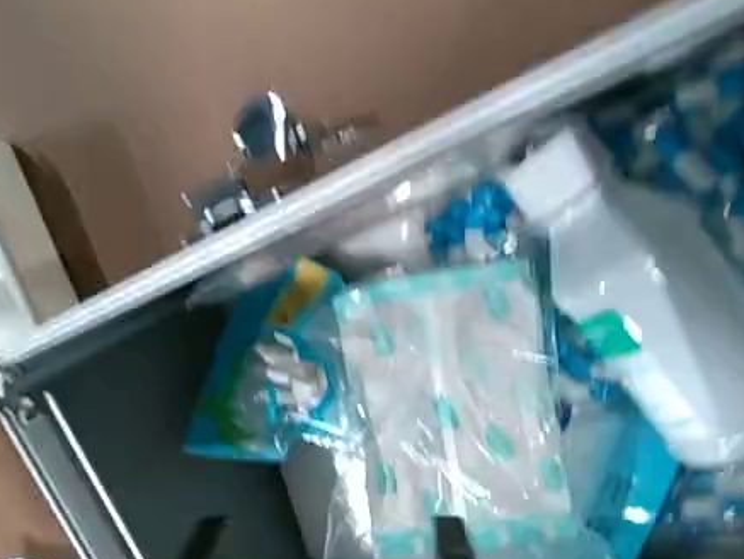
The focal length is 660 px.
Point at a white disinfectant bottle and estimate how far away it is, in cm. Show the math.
Pixel: (678, 324)
Opposite edges: (592, 347), (718, 248)
Size in the image = √((718 − 592)² + (347 − 248)²) = 160 px
True size ≈ 4.2 cm
Distance from the camera = focal length × true size ÷ size in the image = 660 × 4.2 ÷ 160 = 17.3 cm
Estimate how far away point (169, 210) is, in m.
0.310
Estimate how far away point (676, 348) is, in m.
0.173
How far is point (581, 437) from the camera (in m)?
0.212
